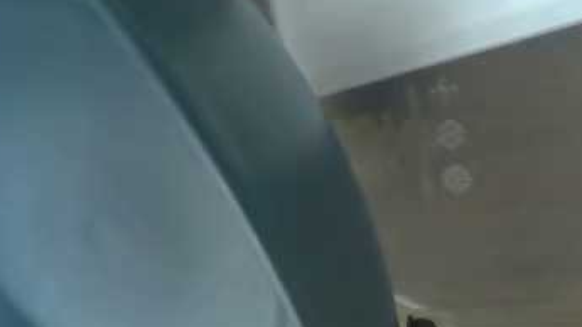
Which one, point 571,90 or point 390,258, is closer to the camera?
point 571,90

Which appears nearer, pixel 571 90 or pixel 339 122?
pixel 571 90

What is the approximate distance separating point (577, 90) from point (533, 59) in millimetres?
16

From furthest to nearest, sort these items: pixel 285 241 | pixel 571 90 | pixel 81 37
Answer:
pixel 571 90, pixel 81 37, pixel 285 241

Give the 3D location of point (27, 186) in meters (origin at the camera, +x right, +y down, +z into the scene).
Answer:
(-0.059, 0.005, 0.135)

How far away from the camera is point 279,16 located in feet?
0.734

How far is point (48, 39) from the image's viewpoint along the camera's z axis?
4.48 inches

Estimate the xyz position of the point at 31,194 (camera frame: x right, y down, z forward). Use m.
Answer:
(-0.059, 0.007, 0.136)

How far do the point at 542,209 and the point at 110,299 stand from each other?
0.126 m

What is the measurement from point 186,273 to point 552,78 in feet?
0.388

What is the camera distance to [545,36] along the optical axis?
15.7 centimetres

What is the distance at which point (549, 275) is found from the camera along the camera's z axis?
0.166 metres

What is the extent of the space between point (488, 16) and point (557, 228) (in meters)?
0.071

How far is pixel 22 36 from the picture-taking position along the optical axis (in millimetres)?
117

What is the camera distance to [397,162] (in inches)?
7.75

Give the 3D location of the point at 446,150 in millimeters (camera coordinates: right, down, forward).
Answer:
(54, -4, 184)

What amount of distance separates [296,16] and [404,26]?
4.9cm

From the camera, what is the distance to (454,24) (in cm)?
17.5

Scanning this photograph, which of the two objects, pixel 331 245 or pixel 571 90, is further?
pixel 571 90

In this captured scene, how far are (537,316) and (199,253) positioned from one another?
0.117 m

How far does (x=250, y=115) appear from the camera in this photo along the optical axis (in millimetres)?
68

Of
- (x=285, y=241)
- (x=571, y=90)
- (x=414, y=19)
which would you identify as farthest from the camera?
(x=414, y=19)

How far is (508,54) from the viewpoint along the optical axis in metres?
0.165
